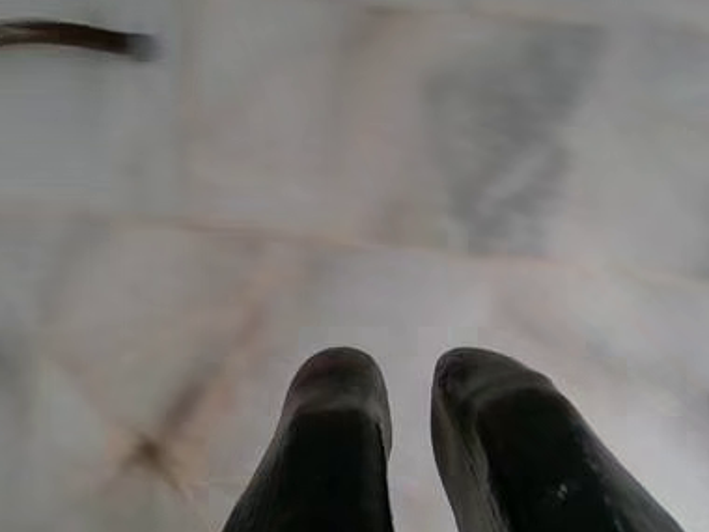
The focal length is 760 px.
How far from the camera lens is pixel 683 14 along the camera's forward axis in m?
0.82

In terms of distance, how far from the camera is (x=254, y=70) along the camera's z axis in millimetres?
818

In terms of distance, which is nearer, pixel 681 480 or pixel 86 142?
pixel 681 480

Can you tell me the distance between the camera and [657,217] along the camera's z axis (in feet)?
2.50

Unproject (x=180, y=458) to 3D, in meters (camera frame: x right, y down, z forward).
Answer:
(-0.164, 0.182, 0.693)

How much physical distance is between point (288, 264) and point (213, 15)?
296mm

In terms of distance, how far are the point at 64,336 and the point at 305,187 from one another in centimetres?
29.2

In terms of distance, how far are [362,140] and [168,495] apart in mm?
400

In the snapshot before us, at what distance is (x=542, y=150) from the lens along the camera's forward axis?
0.78 meters

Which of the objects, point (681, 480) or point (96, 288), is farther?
point (96, 288)

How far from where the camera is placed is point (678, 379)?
0.69 metres

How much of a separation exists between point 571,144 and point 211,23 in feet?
1.33

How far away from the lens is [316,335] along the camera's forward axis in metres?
0.73

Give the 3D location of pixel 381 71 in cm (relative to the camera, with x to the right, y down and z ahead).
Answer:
(2.9, -20.2, 80.7)

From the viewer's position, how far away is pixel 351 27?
82.3 centimetres

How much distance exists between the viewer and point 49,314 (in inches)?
30.48

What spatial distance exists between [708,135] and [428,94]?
0.29 meters

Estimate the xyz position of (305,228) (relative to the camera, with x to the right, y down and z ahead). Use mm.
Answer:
(-50, -36, 768)

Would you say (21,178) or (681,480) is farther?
(21,178)

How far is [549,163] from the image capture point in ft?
2.54

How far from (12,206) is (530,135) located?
1.821ft
